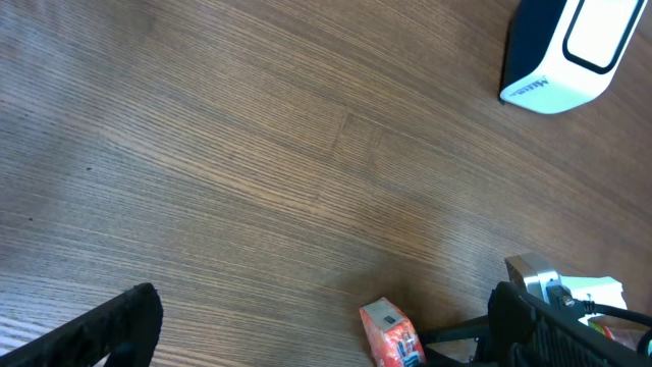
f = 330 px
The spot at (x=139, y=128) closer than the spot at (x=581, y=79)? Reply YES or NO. YES
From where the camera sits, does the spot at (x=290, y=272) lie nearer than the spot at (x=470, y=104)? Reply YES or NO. YES
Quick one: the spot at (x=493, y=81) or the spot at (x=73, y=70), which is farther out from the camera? the spot at (x=493, y=81)
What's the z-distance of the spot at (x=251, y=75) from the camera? 26.4 centimetres
